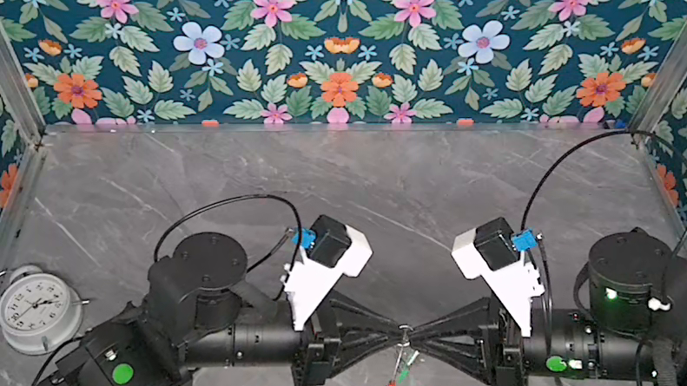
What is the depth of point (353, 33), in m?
1.114
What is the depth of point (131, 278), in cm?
102.9
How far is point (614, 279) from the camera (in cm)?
45.2
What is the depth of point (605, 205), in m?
1.122
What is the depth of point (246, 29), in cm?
110.3
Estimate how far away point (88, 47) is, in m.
1.123
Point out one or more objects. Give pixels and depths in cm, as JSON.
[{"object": "white round alarm clock", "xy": [35, 310], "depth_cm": 94.0}]
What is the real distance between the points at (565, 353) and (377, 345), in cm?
15.7
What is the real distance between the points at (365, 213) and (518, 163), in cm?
31.3
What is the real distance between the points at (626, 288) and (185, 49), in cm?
87.1
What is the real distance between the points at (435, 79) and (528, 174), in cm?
24.4
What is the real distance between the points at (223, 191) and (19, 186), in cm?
40.2
